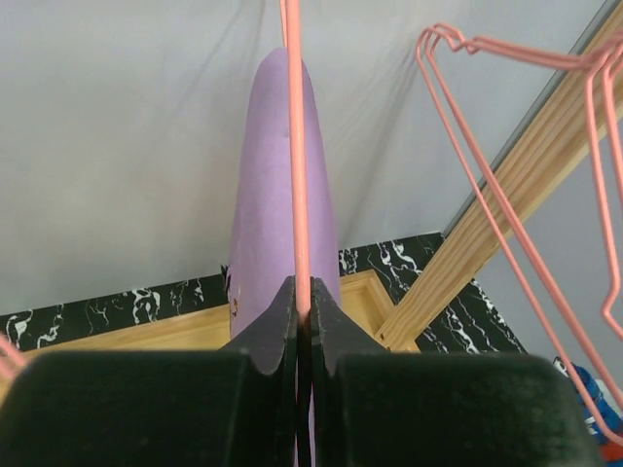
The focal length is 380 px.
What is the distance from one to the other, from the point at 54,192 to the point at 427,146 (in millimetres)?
493

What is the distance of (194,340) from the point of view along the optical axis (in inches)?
21.62

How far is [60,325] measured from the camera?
0.533m

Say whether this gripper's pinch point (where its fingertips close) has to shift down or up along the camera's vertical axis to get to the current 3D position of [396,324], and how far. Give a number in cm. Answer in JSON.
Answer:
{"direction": "down", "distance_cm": 10.6}

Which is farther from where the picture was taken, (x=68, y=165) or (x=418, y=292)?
(x=418, y=292)

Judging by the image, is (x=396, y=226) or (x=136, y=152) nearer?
(x=136, y=152)

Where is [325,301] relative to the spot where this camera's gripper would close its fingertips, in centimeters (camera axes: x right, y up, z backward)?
(0.6, 0.0, 3.6)

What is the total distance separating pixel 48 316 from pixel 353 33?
552mm

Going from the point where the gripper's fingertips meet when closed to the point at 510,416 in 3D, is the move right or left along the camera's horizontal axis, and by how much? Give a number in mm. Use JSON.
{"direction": "right", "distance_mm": 18}

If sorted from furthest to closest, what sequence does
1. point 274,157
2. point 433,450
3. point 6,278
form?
point 6,278 → point 274,157 → point 433,450

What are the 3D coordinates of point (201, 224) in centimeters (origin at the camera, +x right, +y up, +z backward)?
(-15.5, 1.8, -53.2)

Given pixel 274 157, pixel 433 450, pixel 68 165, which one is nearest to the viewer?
pixel 433 450

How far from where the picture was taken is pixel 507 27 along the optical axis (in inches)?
17.94

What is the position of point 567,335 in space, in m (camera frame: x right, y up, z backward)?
(0.417, -0.161, -0.616)

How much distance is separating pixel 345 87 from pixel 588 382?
1.528 ft

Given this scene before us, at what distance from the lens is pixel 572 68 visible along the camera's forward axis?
0.799 feet

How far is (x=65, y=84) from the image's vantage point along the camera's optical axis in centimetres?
32.7

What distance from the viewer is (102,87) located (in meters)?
0.340

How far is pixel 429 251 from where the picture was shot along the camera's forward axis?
77.0 cm

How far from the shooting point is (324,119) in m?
0.462

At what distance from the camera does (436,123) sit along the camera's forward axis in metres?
0.541

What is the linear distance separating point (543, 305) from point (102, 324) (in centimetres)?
70.8

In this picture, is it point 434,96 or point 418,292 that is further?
point 418,292

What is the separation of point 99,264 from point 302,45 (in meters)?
0.392

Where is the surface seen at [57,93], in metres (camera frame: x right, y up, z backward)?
(-0.225, 0.126, -0.331)

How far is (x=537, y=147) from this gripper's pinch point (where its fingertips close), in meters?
0.257

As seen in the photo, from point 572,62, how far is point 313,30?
0.751ft
